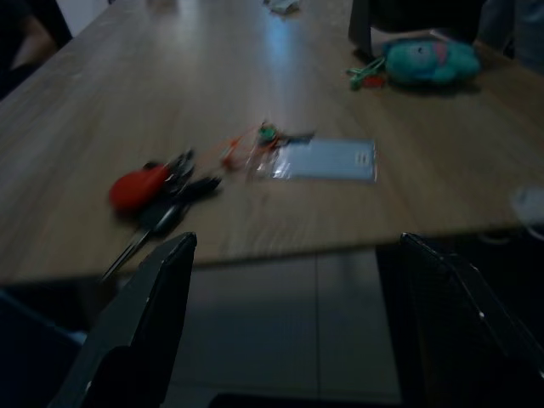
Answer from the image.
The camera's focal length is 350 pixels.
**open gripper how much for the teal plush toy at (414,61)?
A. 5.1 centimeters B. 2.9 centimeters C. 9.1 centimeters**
A.

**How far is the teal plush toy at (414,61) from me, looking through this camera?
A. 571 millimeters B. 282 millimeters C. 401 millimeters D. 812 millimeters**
C.

